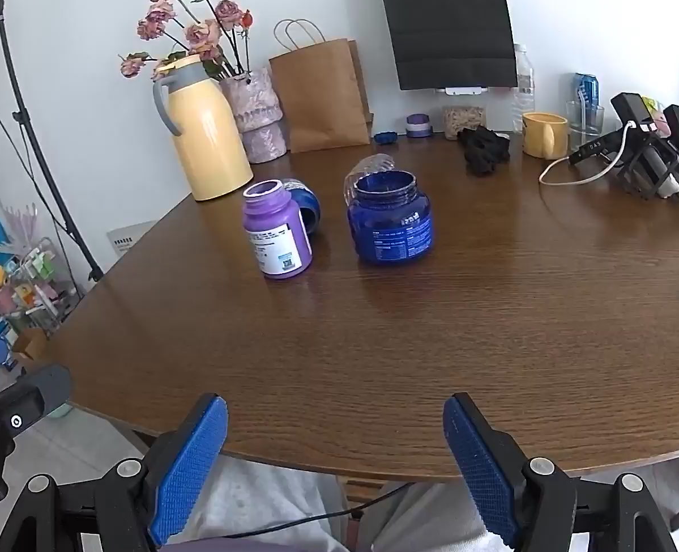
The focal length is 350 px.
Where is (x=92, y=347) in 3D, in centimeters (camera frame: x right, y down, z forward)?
(-32.4, 8.6, 36.6)

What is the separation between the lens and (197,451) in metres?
0.08

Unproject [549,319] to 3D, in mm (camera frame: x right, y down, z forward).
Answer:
(182, 34, 261)

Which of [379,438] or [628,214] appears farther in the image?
[628,214]

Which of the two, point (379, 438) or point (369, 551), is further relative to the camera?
point (369, 551)

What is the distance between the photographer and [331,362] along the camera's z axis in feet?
0.91

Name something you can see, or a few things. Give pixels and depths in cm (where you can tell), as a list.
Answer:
- purple bottle (277, 228): 35.2 cm
- small dark-blue jar (304, 203)

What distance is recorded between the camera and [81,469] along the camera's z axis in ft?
3.29

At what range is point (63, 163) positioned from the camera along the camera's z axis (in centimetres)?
109.1

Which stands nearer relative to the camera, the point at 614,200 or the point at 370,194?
the point at 370,194

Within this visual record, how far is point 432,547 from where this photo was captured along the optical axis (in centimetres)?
24.7

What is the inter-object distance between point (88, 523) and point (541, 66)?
0.96 meters

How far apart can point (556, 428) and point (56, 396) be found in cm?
28.5

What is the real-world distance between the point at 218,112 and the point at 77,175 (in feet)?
3.26

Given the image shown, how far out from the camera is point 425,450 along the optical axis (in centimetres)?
19.9

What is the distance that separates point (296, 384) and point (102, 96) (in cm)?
123.9

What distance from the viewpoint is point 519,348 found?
24.6 cm

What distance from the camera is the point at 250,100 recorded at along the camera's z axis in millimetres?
735
